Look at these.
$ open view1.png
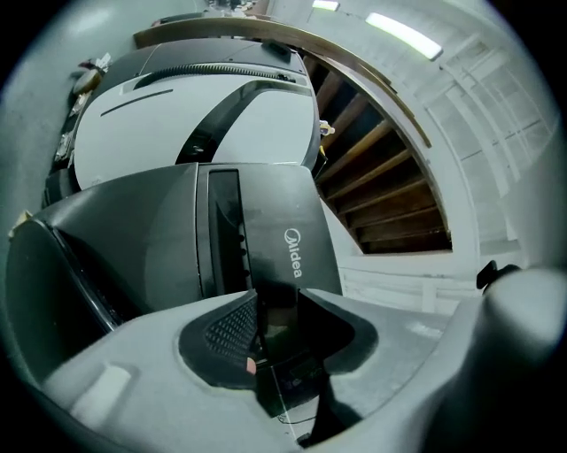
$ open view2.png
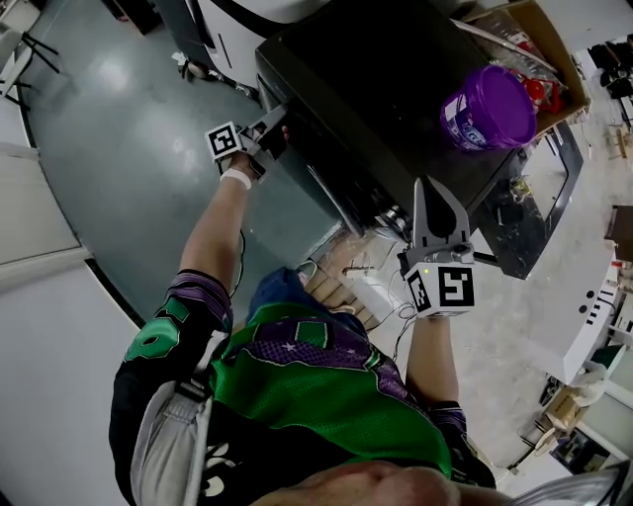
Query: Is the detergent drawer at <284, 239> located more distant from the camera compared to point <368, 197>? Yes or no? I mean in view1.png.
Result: no
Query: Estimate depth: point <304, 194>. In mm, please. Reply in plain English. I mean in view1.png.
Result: The distance between the lens and point <304, 194> is 130 mm.
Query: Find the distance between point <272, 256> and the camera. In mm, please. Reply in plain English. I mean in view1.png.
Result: Point <272, 256> lies at roughly 108 mm from the camera.
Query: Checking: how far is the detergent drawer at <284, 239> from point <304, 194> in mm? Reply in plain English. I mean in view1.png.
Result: The direct distance between the detergent drawer at <284, 239> and point <304, 194> works out to 50 mm.
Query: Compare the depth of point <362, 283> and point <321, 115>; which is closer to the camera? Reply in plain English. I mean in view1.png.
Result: Depth-wise, of point <362, 283> and point <321, 115>, the nearer is point <321, 115>.
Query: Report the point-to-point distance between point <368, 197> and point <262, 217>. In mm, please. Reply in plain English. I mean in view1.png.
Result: Point <368, 197> and point <262, 217> sit about 1579 mm from each other.
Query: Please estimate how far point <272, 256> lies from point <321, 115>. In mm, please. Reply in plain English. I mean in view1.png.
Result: Measured point to point, point <272, 256> and point <321, 115> are 1619 mm apart.
